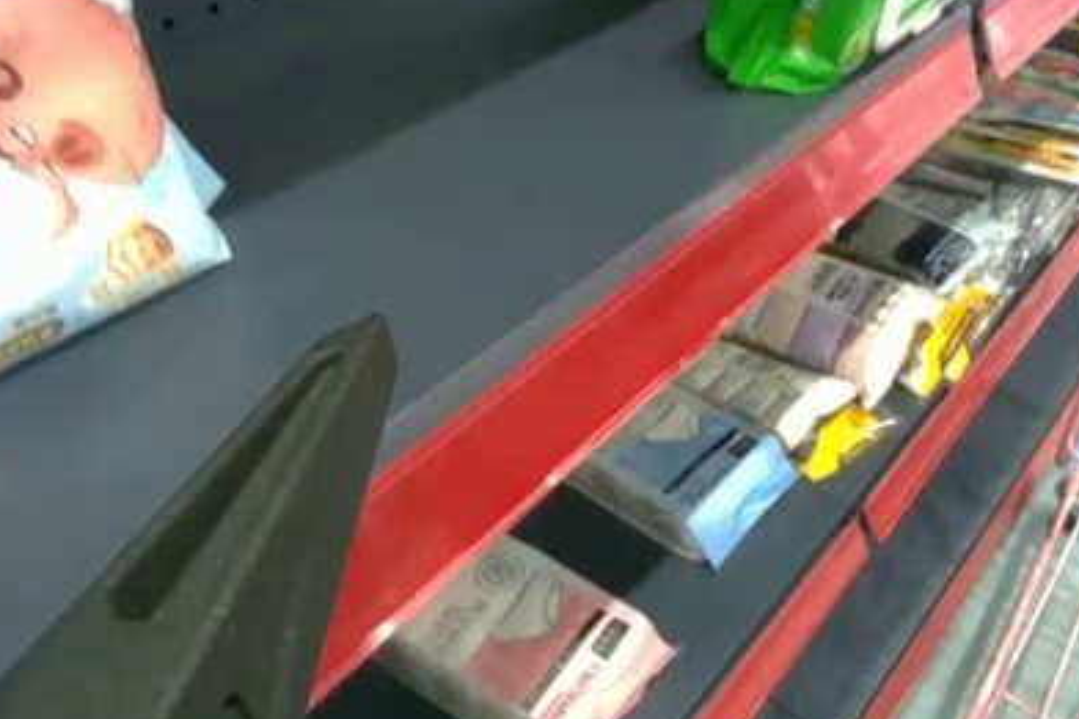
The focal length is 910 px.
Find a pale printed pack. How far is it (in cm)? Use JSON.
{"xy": [524, 651], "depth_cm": 64.1}
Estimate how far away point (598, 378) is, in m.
0.308
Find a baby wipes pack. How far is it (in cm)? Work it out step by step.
Position in the image: (689, 472)
Opposite edges: (646, 533), (727, 411)
Size in the image = √((727 − 646)² + (533 − 411)²) = 146 px
Physical size ≈ 13.0 cm
Distance from the camera = focal length × physical size ÷ size in the image = 910 × 13.0 ÷ 146 = 81.0 cm
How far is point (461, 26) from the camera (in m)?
0.492
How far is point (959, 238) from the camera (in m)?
0.889
